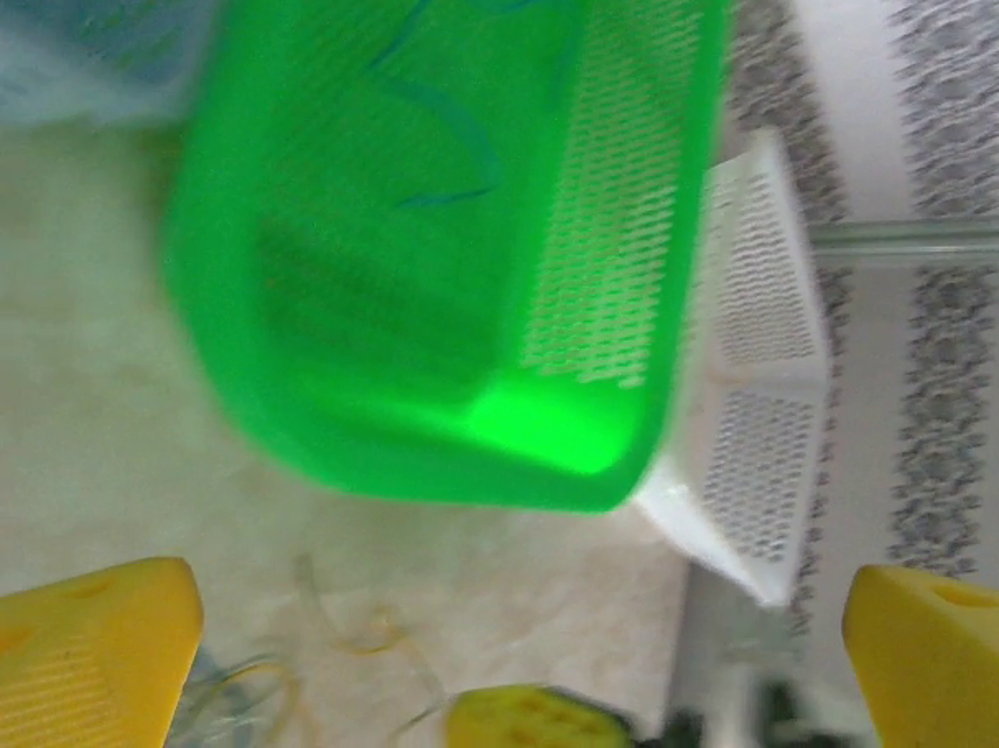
- How far across, left or right, is the green basket near 329,288 from the jaws? No need to be exact. Tell me briefly.
- 8 cm to the left, more or less.
- How far must the end effector move forward until its tips are level with the green basket near 329,288? No need to be exact. Tell me briefly.
- Still 19 cm.
